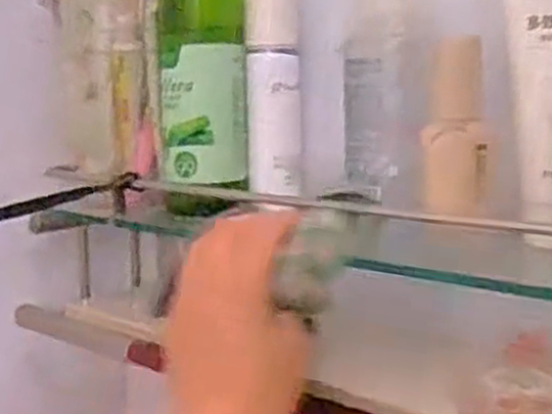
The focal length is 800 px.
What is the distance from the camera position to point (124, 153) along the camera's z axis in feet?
1.906

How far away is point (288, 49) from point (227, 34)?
0.043 meters

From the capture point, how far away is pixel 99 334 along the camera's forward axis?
65.4cm

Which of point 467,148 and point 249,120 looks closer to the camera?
point 467,148

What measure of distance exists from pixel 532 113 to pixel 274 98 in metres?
0.184

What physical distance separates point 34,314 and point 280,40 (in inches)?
11.15

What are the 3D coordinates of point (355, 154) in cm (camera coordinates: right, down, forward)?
(4.6, -3.0, 46.2)

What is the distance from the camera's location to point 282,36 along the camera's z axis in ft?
1.757

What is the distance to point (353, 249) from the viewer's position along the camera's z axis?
0.402 meters

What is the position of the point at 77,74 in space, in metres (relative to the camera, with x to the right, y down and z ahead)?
(-0.140, -0.094, 0.565)

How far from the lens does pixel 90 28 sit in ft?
1.790

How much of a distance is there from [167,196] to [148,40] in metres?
0.113

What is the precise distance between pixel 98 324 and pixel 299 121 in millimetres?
243

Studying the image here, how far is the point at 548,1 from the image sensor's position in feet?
1.339

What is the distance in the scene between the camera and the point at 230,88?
0.530m

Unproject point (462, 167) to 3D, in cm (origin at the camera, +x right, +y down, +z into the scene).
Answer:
(9.6, -2.1, 41.3)

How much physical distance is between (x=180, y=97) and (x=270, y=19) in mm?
81

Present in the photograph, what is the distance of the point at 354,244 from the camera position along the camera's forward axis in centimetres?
40.4

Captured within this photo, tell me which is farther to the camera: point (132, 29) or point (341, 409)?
point (132, 29)

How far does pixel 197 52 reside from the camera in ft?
1.697

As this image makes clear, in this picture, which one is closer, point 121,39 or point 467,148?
point 467,148
